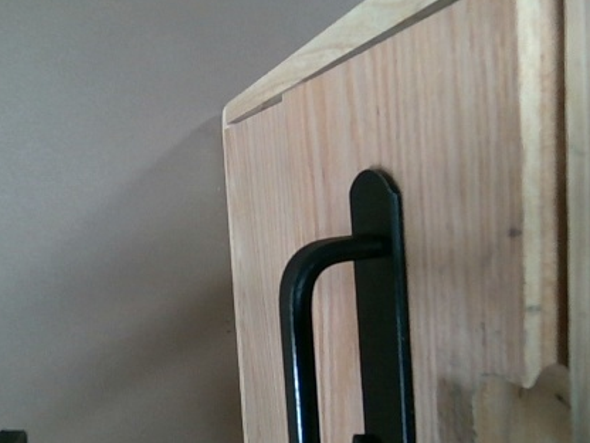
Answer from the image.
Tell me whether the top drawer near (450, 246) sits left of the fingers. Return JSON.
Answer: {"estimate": false}
